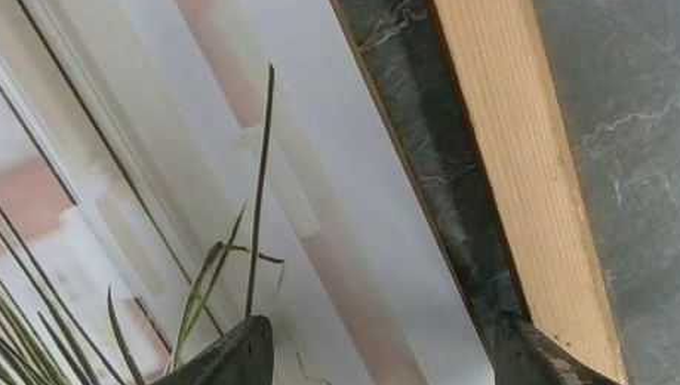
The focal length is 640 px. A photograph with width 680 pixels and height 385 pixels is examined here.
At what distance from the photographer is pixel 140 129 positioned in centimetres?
14.2

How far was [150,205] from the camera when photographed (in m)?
0.147

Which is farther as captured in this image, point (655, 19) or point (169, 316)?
point (169, 316)

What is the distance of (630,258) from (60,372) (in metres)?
0.141

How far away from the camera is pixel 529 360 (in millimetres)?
108

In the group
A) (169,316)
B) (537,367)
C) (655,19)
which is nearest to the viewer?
(537,367)

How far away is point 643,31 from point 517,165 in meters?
0.040

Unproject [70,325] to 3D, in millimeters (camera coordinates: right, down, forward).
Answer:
(-64, 32, 156)

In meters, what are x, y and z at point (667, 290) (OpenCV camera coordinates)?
(0.079, 0.024, 0.148)

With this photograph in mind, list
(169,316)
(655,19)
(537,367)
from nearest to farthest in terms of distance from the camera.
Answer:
(537,367) → (655,19) → (169,316)

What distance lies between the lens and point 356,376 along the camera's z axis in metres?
0.157

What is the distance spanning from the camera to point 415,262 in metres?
0.148

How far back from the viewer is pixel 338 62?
0.447 ft

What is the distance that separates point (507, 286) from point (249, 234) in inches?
2.43

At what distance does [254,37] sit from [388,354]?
79 millimetres

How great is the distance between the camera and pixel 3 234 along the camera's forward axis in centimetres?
15.0

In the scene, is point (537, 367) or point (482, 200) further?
point (482, 200)

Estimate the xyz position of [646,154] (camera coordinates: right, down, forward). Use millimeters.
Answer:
(68, -8, 139)

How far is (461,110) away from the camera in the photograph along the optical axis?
138 millimetres

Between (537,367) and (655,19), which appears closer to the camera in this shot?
(537,367)

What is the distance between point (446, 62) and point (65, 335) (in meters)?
0.110

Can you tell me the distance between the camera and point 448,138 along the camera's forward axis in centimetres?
14.0

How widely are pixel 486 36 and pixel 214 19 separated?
5.5 cm
